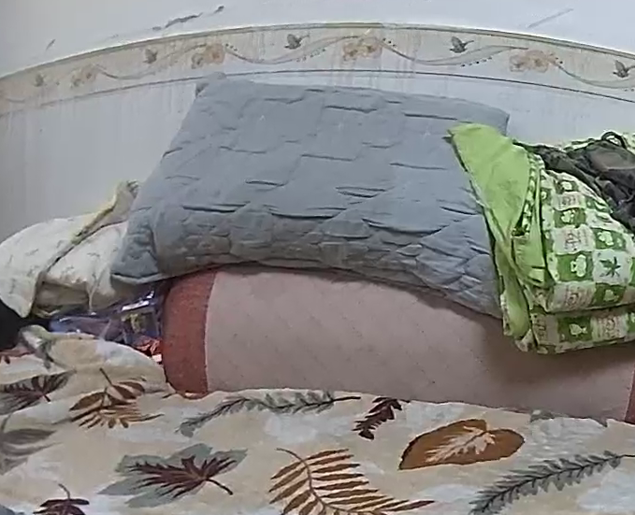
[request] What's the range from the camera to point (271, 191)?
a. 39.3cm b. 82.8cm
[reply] b
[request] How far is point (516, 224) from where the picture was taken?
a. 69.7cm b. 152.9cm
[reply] a
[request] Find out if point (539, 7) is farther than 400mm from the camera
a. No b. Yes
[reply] b
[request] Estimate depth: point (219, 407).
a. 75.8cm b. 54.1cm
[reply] a
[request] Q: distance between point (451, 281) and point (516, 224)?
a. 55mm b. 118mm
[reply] b
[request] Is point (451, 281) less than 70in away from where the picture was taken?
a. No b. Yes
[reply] b
